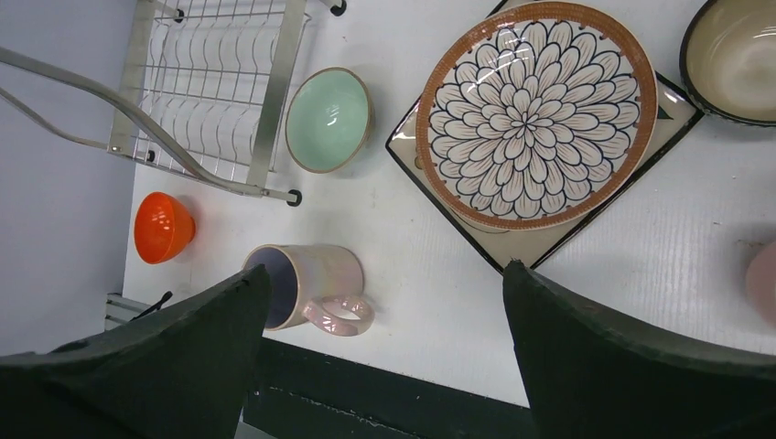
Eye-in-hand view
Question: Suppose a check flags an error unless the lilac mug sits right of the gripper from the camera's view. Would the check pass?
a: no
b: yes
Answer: a

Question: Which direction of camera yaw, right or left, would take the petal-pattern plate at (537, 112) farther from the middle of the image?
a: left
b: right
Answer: a

